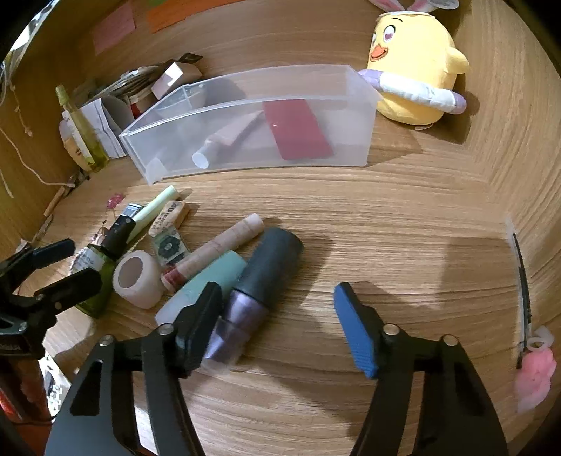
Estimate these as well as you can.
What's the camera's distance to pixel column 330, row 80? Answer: about 24.4 cm
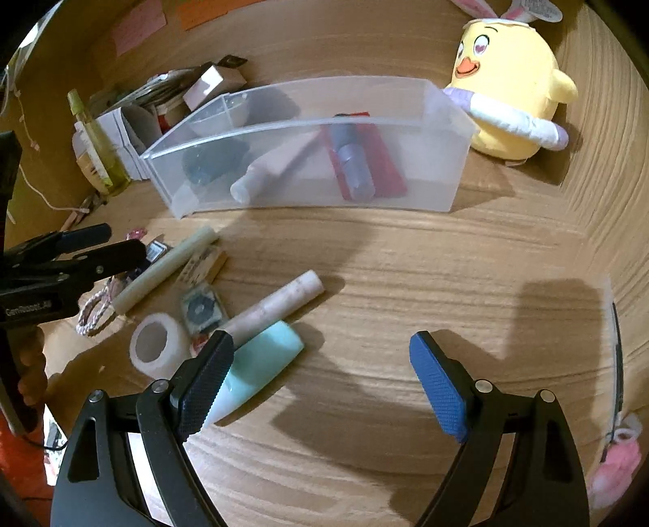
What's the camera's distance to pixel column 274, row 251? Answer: about 17.3 cm
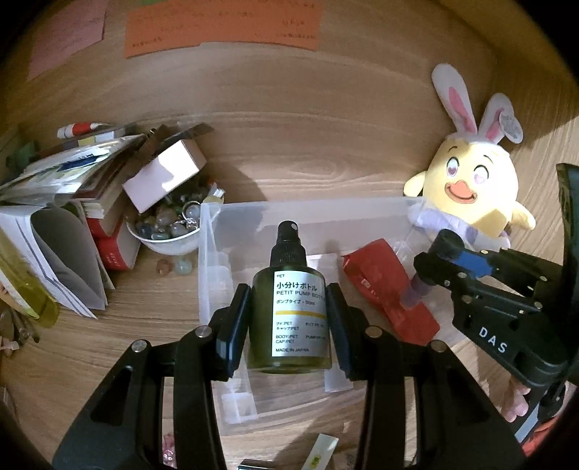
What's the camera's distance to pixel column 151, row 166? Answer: about 15.9 cm
